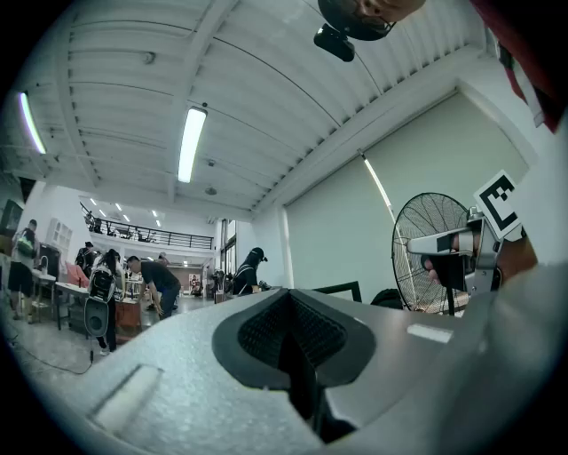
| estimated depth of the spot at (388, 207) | 132 cm |
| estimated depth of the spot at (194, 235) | 497 cm |
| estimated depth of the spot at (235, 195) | 280 cm |
